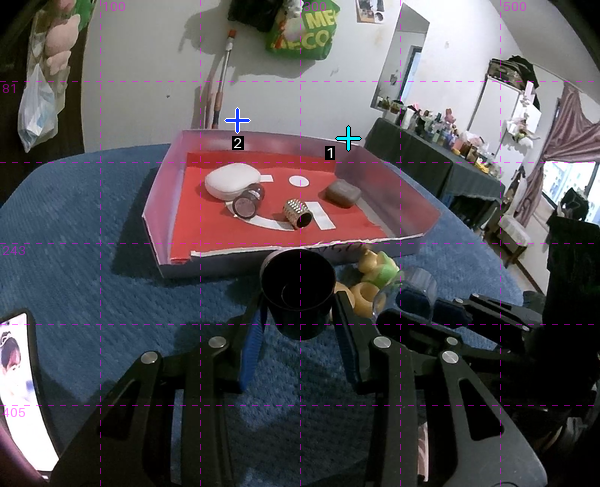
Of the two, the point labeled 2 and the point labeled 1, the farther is the point labeled 1.
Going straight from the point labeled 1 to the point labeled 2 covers 0.748 m.
